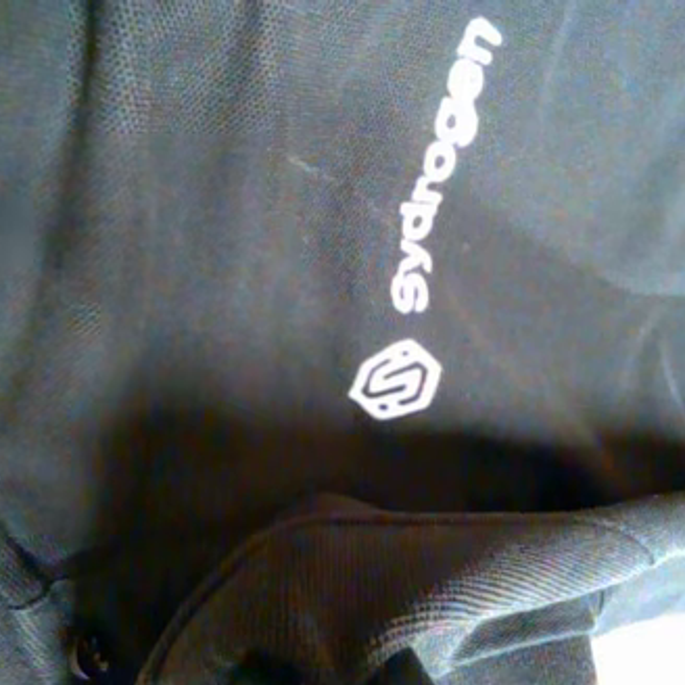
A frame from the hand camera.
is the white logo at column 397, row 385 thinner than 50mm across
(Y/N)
Y
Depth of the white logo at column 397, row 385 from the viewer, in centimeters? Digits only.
17
